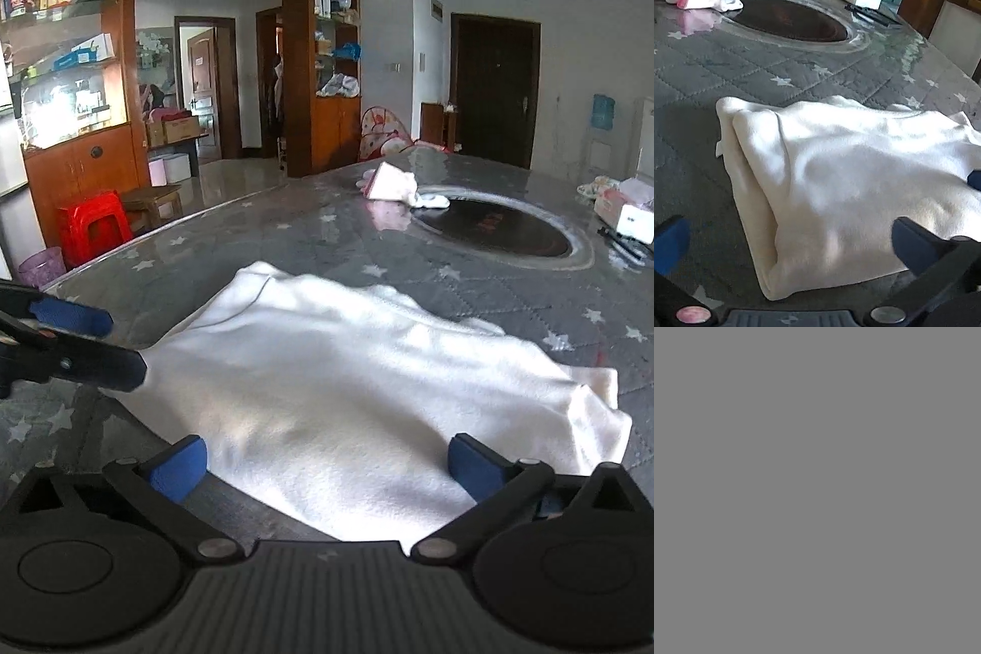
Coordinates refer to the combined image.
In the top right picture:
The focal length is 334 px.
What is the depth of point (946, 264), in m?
0.074
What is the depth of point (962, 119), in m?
0.346
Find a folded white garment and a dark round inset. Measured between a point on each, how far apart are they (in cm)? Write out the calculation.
Folded white garment: pixel (860, 182), depth ~ 21.7 cm
Dark round inset: pixel (788, 26), depth ~ 51.1 cm
Gap across the image ~ 21.5 cm
Depth gap = 51.1 - 21.7 = 29.4 cm
Distance = sqrt(gap across the image**2 + depth gap**2) = sqrt(21.5**2 + 29.4**2) = 36.4 cm
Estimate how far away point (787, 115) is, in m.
0.253
